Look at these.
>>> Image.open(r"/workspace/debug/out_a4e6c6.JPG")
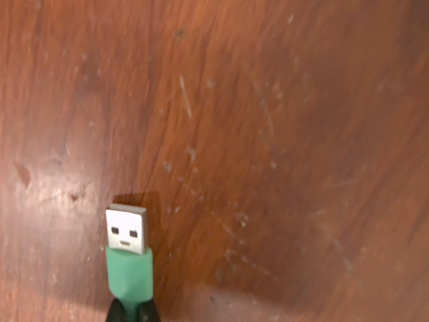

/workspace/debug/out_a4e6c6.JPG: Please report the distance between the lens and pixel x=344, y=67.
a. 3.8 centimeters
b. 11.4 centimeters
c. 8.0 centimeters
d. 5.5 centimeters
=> c
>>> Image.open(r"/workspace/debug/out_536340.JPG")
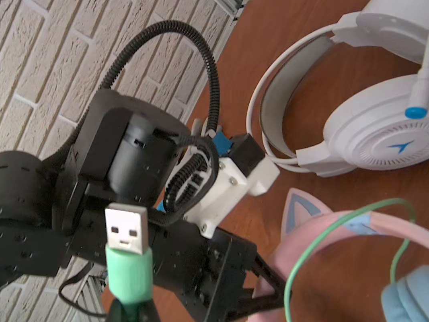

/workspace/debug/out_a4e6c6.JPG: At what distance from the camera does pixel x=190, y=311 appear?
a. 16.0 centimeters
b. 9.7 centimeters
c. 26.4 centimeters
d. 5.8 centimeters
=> b
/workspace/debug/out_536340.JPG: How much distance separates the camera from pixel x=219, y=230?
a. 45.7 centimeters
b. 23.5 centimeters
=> b
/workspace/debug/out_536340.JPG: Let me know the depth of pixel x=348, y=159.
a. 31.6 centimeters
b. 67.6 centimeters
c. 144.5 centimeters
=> a
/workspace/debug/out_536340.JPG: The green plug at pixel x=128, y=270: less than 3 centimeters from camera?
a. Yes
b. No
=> b
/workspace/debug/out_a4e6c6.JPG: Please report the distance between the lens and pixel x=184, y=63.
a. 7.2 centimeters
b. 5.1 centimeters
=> a
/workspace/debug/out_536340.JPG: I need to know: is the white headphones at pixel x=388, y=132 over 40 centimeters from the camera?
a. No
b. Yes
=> a
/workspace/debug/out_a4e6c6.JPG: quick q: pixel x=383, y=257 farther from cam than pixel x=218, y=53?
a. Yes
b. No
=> a
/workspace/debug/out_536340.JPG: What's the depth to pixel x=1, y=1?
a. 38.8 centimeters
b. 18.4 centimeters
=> a
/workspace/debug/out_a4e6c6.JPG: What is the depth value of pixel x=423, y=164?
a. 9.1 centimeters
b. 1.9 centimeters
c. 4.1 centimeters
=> a
